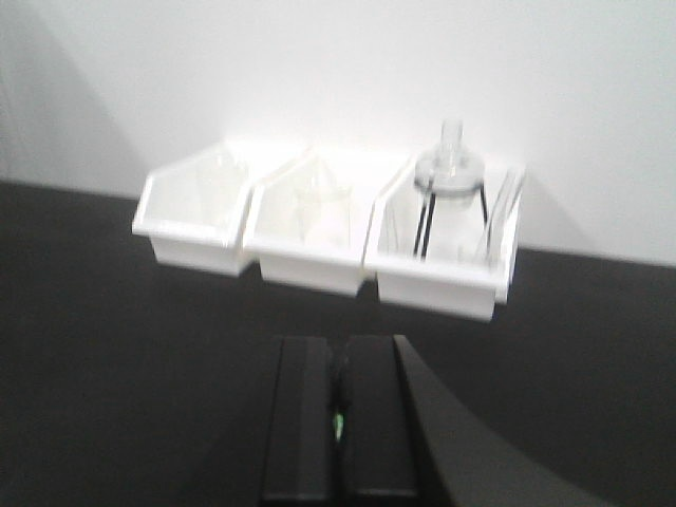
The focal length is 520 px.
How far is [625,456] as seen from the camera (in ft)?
1.323

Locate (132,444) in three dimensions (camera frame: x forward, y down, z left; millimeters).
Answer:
(427, 168, 164)

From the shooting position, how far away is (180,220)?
0.743 metres

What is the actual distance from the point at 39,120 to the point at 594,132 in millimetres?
935

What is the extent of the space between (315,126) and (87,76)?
0.425m

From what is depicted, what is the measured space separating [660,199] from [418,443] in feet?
2.320

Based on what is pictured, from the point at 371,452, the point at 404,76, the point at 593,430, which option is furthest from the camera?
the point at 404,76

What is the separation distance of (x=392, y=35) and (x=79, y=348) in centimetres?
53.8

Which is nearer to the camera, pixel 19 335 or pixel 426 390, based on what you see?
pixel 426 390

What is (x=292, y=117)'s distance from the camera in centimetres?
80.1

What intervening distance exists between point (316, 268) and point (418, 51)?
1.060 feet

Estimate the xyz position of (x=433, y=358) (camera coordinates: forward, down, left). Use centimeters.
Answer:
(51.8, 12.1, -9.7)

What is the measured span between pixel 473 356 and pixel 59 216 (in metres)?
0.725

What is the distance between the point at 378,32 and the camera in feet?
2.319

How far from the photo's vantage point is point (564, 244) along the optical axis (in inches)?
28.57

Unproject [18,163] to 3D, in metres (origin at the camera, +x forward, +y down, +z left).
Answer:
(1.043, -0.146, 0.625)

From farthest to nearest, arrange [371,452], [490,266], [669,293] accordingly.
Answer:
[669,293]
[490,266]
[371,452]

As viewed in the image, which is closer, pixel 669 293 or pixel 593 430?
pixel 593 430

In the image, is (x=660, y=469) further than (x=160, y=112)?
No

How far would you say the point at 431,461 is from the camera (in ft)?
0.245

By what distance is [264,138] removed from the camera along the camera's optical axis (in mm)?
832

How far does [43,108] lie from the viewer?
3.170 ft

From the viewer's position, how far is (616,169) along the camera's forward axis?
26.31 inches
